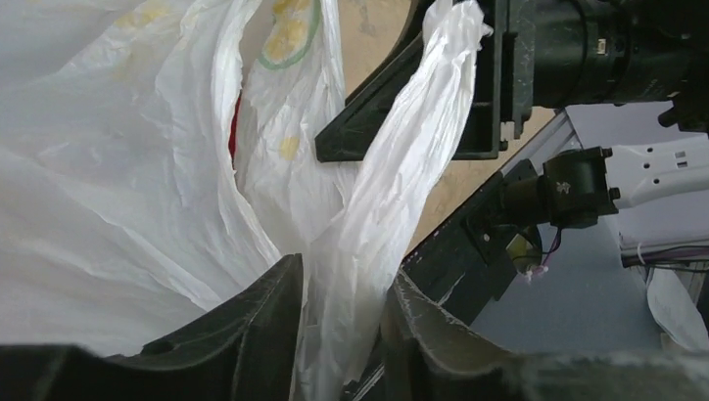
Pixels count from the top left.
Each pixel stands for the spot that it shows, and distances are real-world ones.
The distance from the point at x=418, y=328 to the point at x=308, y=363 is 5.6cm.
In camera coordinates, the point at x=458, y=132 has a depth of 14.7cm.
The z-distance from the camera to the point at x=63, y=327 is 25.9cm.
